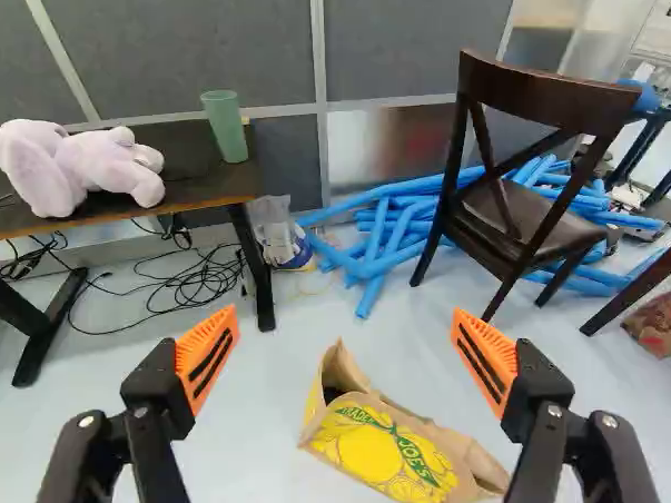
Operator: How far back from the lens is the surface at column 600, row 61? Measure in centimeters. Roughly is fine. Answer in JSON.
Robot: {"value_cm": 125}
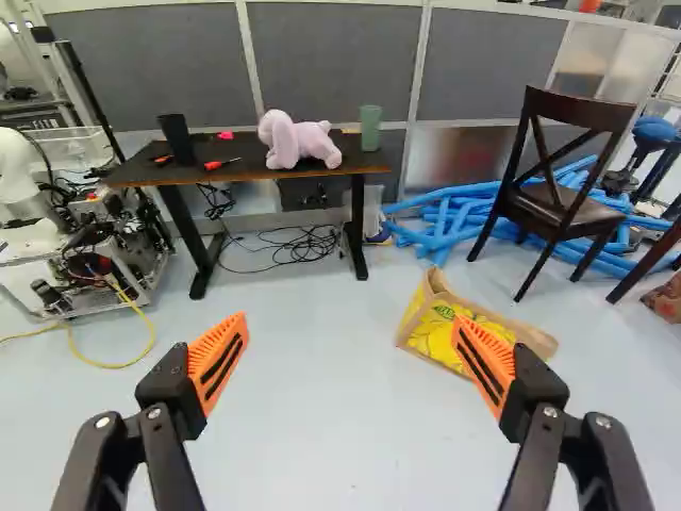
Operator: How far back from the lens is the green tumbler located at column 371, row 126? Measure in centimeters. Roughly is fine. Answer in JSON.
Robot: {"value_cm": 107}
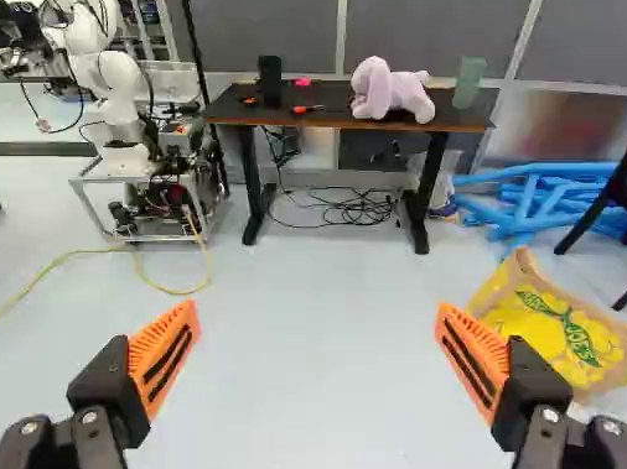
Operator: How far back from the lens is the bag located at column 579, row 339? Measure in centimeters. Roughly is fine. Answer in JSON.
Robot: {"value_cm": 89}
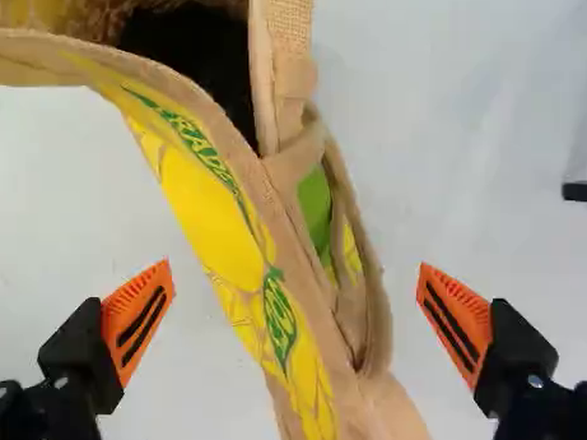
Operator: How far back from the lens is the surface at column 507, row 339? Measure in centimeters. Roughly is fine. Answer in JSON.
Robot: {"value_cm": 12}
